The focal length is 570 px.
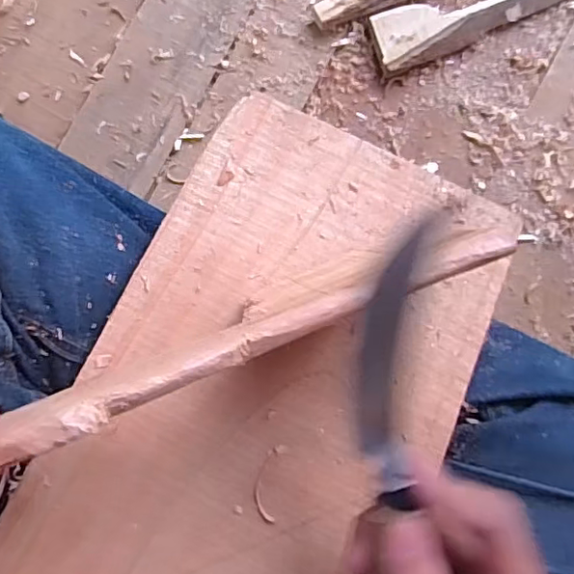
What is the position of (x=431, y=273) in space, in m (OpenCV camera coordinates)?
(0.056, -0.007, 0.233)

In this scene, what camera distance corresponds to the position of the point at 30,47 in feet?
1.529

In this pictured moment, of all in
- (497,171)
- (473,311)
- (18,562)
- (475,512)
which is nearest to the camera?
(475,512)

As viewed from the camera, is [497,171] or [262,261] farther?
[497,171]

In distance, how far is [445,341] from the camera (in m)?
0.352

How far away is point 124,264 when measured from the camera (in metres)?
0.338

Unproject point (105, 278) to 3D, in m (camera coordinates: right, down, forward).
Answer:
(-0.108, -0.006, 0.327)

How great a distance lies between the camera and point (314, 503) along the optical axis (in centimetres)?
32.4

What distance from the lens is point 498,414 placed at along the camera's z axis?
35.8 cm

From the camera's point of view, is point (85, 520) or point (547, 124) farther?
point (547, 124)

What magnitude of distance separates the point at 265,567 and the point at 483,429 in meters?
0.145

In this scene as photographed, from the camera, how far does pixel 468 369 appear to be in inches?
13.89

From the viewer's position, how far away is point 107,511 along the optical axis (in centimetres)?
30.4

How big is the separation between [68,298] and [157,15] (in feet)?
1.010

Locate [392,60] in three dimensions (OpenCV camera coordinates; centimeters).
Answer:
(9.4, -20.6, 50.3)

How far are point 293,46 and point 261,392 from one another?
33.0 cm

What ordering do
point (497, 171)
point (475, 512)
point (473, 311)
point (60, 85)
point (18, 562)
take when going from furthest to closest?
point (497, 171), point (60, 85), point (473, 311), point (18, 562), point (475, 512)

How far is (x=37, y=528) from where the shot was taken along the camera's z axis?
0.296 meters

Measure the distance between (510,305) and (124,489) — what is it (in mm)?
386

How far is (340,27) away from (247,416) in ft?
1.184

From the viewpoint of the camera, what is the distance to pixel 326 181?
35.2 centimetres

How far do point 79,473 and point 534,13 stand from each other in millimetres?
546

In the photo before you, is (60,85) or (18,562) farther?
(60,85)
